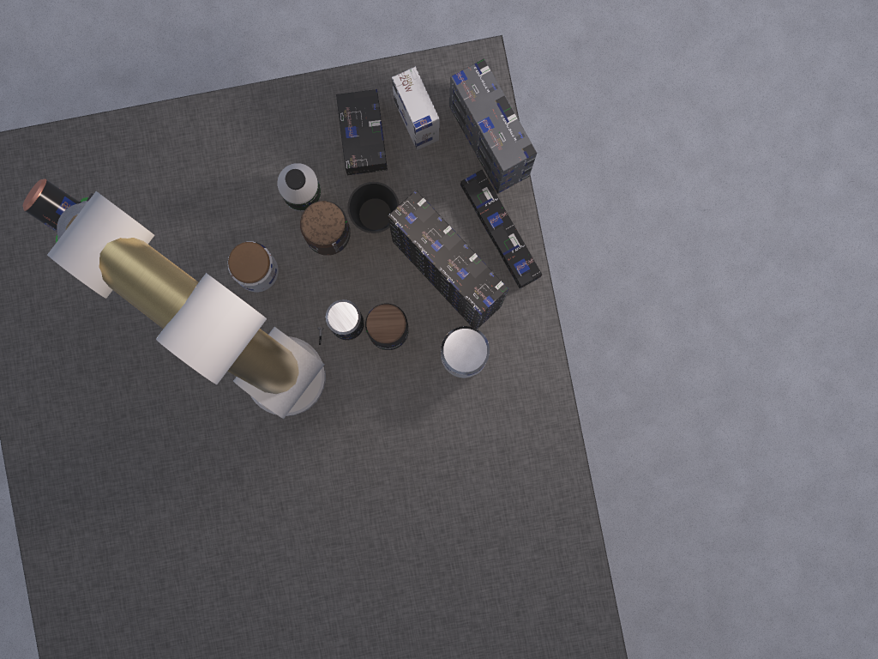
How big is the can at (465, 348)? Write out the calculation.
True span ≈ 7.6 cm
Edge pixels: (465, 326), (465, 377)
Apparent span = 377 − 326 = 51 px
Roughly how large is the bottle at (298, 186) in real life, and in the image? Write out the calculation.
True span ≈ 5.9 cm
Edge pixels: (283, 197), (315, 175)
Apparent span = √((315 − 283)² + (197 − 175)²) = 39 px
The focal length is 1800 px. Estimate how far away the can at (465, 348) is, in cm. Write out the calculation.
Distance = focal length × true span / apparent span = 1800 × 7.6 / 51 = 268.2 cm
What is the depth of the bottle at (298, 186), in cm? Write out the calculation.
Distance = focal length × true span / apparent span = 1800 × 5.9 / 39 = 272.3 cm
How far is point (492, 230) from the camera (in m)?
2.80
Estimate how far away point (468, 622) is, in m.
2.80
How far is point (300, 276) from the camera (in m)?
2.84
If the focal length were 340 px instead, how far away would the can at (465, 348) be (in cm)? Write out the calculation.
Distance = focal length × true span / apparent span = 340 × 7.6 / 51 = 50.7 cm
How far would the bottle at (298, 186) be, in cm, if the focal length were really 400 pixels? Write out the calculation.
Distance = focal length × true span / apparent span = 400 × 5.9 / 39 = 60.5 cm
